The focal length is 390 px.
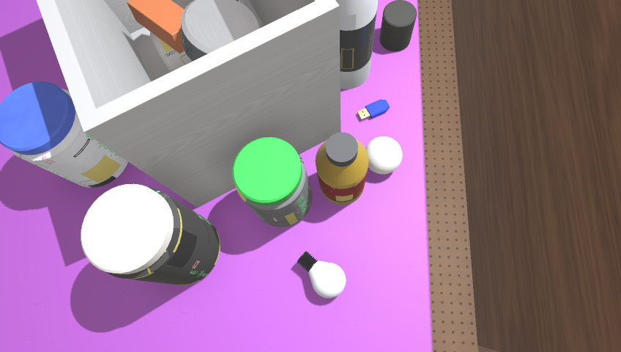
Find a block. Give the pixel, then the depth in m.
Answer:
[160,20], 0.447 m

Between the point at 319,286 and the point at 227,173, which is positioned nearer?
the point at 319,286

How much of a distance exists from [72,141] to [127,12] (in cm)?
23.0

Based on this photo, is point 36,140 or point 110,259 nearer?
point 110,259

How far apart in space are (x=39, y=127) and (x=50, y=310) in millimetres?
216

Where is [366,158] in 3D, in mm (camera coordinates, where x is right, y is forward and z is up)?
(56, 388, 17)

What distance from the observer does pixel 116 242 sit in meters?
0.319

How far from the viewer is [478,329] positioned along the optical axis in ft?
3.954

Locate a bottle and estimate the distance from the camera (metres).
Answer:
[342,168], 0.371 metres

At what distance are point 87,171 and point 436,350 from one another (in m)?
1.151

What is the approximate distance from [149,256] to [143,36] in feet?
1.239

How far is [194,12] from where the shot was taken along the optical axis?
407mm

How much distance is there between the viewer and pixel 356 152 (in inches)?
14.08

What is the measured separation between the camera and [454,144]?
4.666ft

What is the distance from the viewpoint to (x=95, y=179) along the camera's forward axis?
1.528 ft

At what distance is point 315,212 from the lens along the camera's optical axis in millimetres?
460

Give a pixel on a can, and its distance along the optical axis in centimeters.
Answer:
(214,26), 40.7 centimeters

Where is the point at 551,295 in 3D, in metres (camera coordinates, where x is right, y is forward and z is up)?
(0.490, 0.787, -0.243)

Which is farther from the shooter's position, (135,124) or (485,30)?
(485,30)

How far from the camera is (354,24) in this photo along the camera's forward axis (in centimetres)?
39.1

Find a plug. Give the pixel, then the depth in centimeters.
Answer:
[373,109], 48.6 centimeters
